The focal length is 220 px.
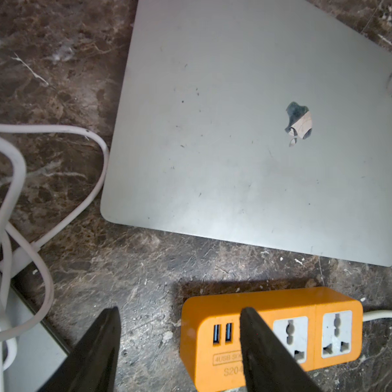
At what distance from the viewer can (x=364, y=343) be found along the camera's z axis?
10.00 inches

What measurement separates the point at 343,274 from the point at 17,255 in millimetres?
289

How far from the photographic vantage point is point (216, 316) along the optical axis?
5.94 inches

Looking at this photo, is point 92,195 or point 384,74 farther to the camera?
point 384,74

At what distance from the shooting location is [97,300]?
0.15 m

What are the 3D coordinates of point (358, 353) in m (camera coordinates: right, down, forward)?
(0.140, 0.128, 0.203)

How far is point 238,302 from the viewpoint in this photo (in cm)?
17.4

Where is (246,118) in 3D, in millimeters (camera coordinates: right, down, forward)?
(40, -59, 182)

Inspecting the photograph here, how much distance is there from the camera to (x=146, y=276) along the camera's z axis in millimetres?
163

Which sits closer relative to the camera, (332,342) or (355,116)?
(332,342)

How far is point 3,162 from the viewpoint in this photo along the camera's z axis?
12.9 centimetres

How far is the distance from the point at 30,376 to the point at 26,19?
21.0 centimetres

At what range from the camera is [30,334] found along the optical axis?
12.3cm

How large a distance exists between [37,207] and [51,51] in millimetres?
99

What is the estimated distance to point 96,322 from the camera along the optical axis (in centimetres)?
8.0

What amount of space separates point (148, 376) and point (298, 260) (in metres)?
0.16

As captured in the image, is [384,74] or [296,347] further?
[384,74]
